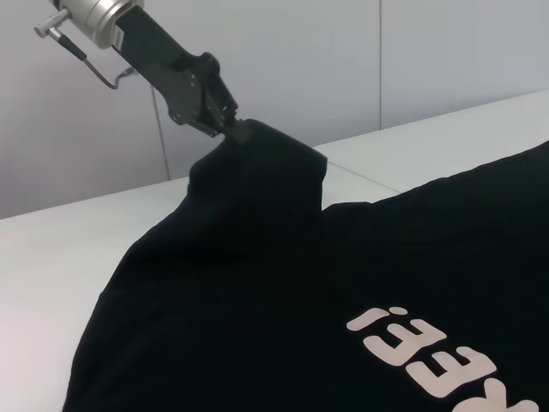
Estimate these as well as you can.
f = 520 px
the point at (217, 204) depth value: 51 cm
camera depth of the point at (420, 45): 93 cm
depth of the point at (265, 218): 51 cm
depth to the point at (471, 46): 97 cm
closer to camera (the point at (485, 87) vs the point at (80, 347)): The point at (80, 347)
